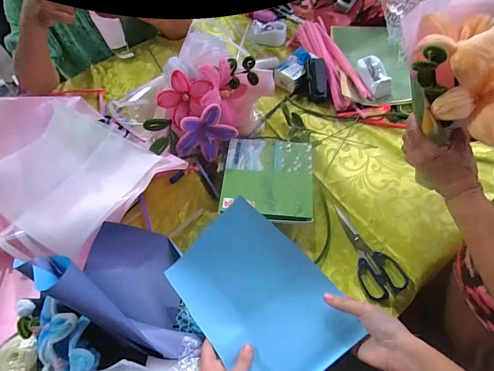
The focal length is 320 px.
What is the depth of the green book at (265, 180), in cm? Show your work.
Edges: (222, 182), (313, 182)
Real span across the line of sight ≈ 17.6 cm
Span in pixels = 313 − 222 = 91 px
Depth = focal length × real span ÷ span in pixels = 320 × 17.6 ÷ 91 = 61.9 cm
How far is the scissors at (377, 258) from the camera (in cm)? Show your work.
Edges: (334, 205), (401, 292)
Real span across the line of sight ≈ 19.7 cm
Span in pixels = √((401 − 334)² + (292 − 205)²) = 110 px
Depth = focal length × real span ÷ span in pixels = 320 × 19.7 ÷ 110 = 57.3 cm
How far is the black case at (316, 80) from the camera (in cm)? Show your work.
Edges: (316, 57), (318, 103)
Real span across the line of sight ≈ 11.1 cm
Span in pixels = √((318 − 316)² + (103 − 57)²) = 46 px
Depth = focal length × real span ÷ span in pixels = 320 × 11.1 ÷ 46 = 77.2 cm
